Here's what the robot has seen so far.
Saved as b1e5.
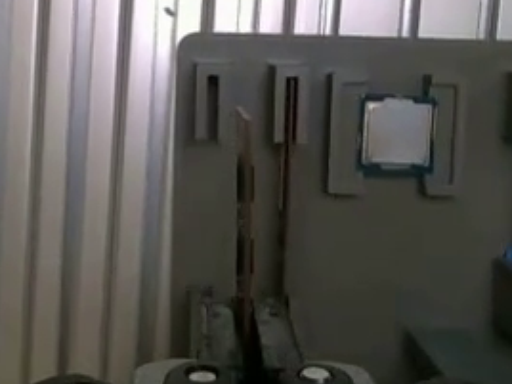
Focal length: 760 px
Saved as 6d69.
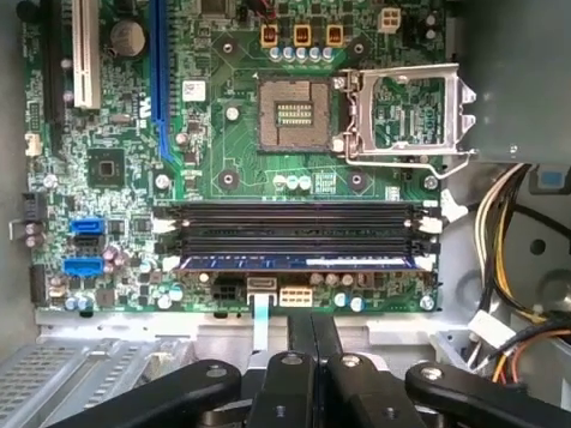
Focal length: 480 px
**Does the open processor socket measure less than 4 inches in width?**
Yep

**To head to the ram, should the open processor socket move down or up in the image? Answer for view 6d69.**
Down

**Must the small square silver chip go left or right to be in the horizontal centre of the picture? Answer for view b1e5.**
Left

